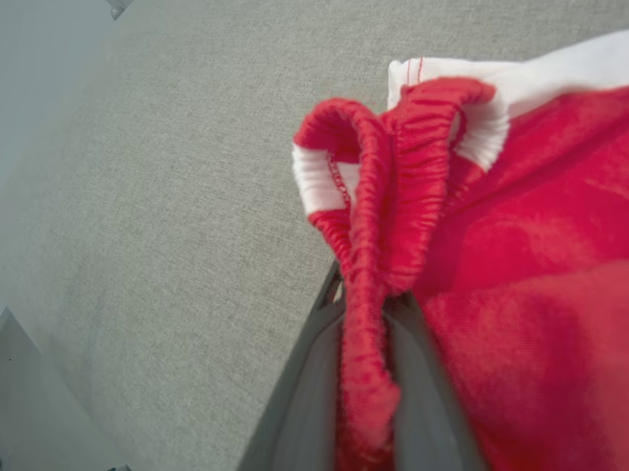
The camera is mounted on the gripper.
pixel (x=170, y=190) observed depth: 9.3 inches.
pixel (x=170, y=190) / pixel (x=323, y=22) distance: 6.3 inches.
range pixel (x=105, y=295) to pixel (x=106, y=76): 10.5 inches.
pixel (x=50, y=248) depth estimate: 11.7 inches.
pixel (x=170, y=323) z-depth: 7.8 inches.
measured depth of pixel (x=323, y=22): 9.0 inches.
